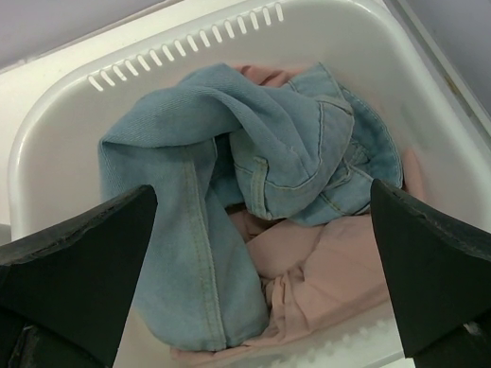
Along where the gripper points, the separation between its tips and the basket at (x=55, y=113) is 5.8 inches.
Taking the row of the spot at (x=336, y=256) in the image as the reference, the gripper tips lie above it.
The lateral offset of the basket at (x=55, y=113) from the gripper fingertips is 7.2 inches to the left.
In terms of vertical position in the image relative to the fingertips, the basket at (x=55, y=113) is further up.
